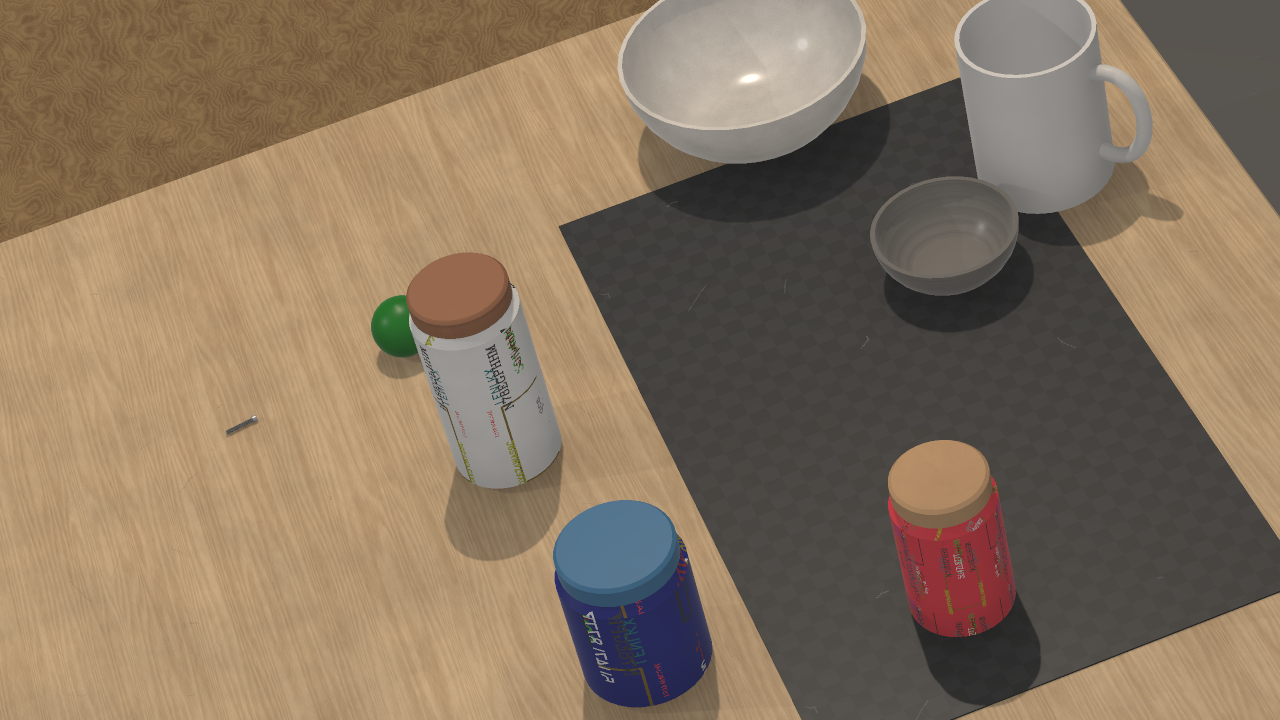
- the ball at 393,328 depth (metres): 2.18
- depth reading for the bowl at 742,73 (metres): 2.33
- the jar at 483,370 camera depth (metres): 2.03
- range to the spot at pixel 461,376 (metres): 2.03
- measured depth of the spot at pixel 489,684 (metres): 2.00
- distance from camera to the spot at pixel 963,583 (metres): 1.91
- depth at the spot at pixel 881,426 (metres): 2.08
